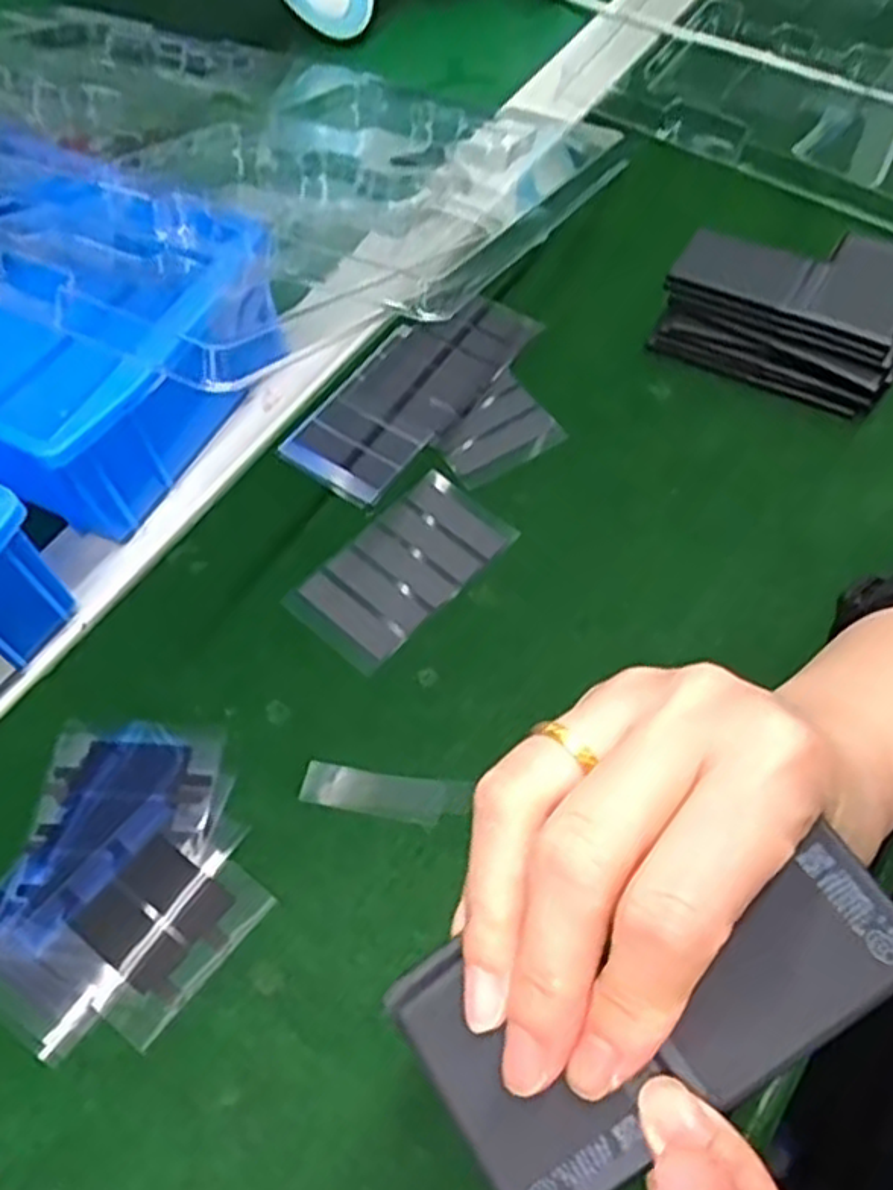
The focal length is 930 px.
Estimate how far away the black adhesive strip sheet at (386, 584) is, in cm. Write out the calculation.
Edge pixels: (325, 639), (474, 502)
Actual span: about 8.1 cm
Span in pixels = sqrt((474 - 325)^2 + (639 - 502)^2) = 202 px
Distance = focal length * actual span / span in pixels = 930 * 8.1 / 202 = 37.3 cm
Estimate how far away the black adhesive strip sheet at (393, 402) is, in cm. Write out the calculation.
Edge pixels: (321, 484), (502, 305)
Actual span: about 11.2 cm
Span in pixels = sqrt((502 - 321)^2 + (484 - 305)^2) = 255 px
Distance = focal length * actual span / span in pixels = 930 * 11.2 / 255 = 40.8 cm
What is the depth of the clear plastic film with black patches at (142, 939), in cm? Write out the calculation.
Edge pixels: (240, 834), (41, 1057)
Actual span: about 10.0 cm
Span in pixels = sqrt((240 - 41)^2 + (1057 - 834)^2) = 299 px
Distance = focal length * actual span / span in pixels = 930 * 10.0 / 299 = 31.1 cm
